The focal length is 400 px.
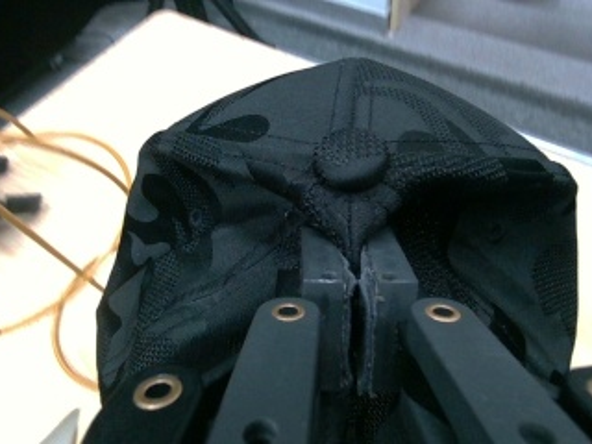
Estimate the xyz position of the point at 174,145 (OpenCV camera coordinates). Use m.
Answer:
(-0.031, -0.020, 0.103)

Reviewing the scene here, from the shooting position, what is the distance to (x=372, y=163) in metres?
0.087

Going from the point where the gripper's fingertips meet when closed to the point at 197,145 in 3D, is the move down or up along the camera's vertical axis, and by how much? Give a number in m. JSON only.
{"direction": "up", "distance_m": 0.026}

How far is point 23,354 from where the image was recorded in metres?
0.416

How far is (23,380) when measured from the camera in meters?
0.402

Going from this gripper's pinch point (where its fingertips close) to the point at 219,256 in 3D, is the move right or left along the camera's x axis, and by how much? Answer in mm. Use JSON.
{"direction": "left", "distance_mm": 32}

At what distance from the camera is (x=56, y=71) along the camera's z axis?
1.570 m

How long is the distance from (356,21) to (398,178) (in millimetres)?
1674

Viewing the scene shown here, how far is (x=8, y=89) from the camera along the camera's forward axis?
144.6cm

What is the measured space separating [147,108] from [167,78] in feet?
0.209

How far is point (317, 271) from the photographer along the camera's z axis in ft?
0.266

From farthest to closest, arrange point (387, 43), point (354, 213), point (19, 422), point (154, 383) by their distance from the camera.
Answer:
point (387, 43), point (19, 422), point (354, 213), point (154, 383)

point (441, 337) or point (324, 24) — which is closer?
point (441, 337)

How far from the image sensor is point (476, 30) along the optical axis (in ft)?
4.955

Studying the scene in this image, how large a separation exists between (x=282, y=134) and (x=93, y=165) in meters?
0.520

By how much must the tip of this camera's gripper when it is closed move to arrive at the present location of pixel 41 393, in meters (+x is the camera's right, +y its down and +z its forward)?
(-0.258, 0.159, 0.281)

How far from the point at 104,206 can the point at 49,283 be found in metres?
0.109

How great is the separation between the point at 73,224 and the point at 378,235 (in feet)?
1.632

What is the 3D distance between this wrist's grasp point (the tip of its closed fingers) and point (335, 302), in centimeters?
3.5

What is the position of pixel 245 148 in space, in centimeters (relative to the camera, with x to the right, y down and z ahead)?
(-1.2, -1.7, 9.6)

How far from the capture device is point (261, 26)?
1675mm

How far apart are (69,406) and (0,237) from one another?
24.1 cm

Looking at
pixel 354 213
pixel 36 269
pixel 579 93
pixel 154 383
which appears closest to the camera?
pixel 154 383

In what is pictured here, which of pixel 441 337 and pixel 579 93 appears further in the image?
pixel 579 93

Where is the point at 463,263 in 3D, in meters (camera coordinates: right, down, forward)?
(0.042, 0.010, 0.099)

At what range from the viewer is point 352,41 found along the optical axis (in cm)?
155.8

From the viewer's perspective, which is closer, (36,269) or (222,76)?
(36,269)
